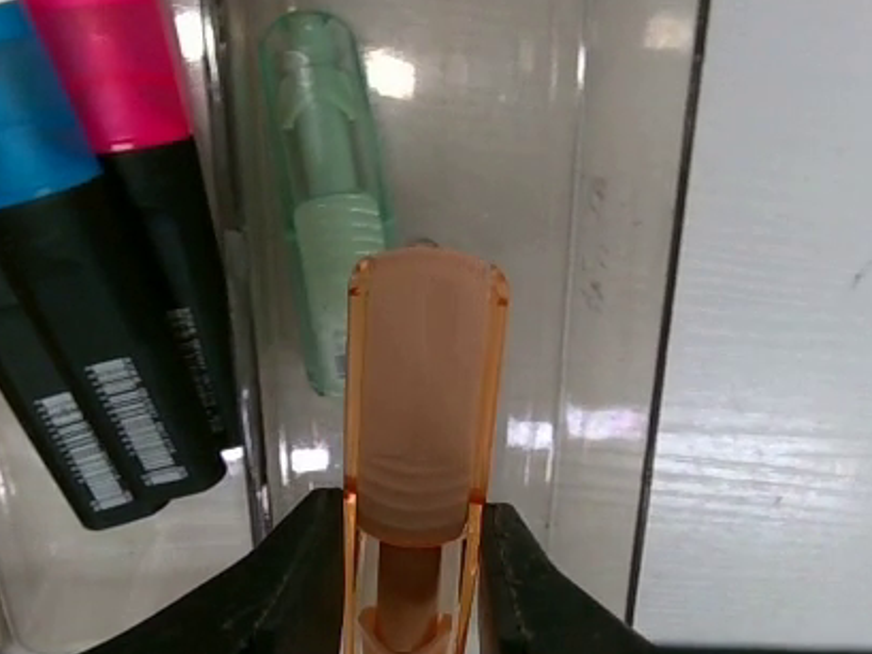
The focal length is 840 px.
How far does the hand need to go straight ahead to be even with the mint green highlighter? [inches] 3.2 inches
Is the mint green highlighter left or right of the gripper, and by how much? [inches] left: 0.8 inches
